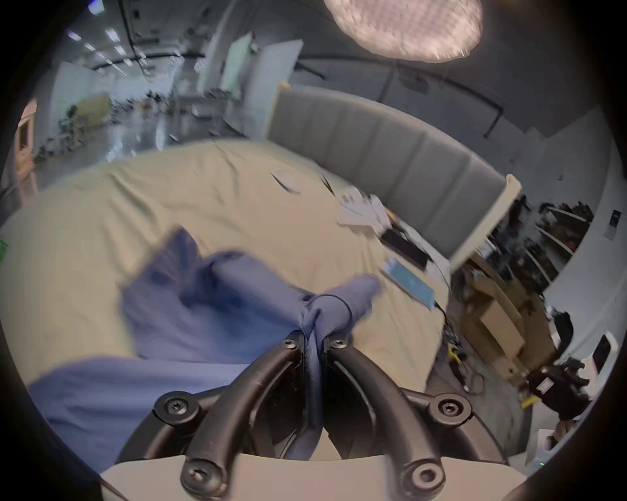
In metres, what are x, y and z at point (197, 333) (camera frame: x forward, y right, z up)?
(0.164, -0.126, -0.089)

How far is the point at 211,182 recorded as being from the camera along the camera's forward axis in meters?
0.429

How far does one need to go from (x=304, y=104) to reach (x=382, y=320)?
89.5 cm

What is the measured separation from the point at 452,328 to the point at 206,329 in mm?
1369

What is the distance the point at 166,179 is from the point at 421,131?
781mm

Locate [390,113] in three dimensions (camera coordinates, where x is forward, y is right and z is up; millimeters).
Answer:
(497, 269, 483)

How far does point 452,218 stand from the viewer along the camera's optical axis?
0.488 meters

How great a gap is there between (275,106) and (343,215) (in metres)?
0.788

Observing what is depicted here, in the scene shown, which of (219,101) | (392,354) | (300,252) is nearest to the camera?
(392,354)

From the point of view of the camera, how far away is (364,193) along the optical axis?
2.209 ft

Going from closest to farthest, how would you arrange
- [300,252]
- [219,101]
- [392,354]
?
1. [392,354]
2. [300,252]
3. [219,101]

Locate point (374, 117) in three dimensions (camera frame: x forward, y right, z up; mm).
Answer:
(535, 217, 481)

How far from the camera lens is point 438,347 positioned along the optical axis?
0.267m

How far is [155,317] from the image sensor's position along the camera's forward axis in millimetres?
150

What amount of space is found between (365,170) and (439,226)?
1.099 ft

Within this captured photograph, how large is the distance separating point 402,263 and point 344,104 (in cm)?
63.5

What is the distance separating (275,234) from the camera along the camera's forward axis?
35.9cm

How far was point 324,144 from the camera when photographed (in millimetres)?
704

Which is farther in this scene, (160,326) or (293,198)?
(293,198)

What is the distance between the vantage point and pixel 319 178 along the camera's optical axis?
671 mm

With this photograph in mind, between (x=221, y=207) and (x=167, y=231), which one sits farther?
(x=221, y=207)

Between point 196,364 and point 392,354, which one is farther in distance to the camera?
point 392,354

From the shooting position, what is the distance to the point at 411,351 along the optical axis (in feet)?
0.817
